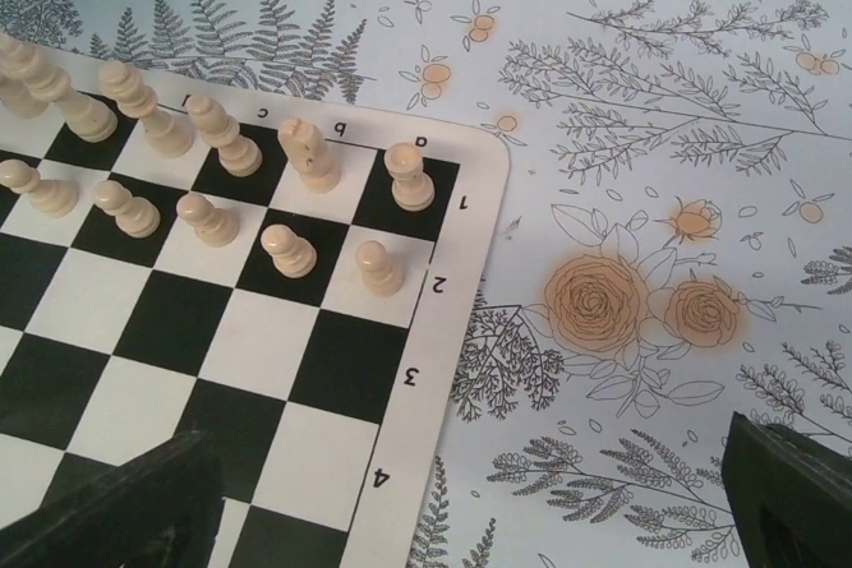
<question>whats the distance to the pawn at (54, 194) from the gripper fingers
Reply in plain English.</question>
<answer>It measures 23.3 cm.</answer>
<question>whats the distance to the chessboard at (114, 338) from the gripper fingers
Reply in plain English.</question>
<answer>It measures 18.7 cm.</answer>
<question>whats the distance to the floral cloth at (723, 96) from the gripper fingers
Reply in plain English.</question>
<answer>It measures 21.6 cm.</answer>
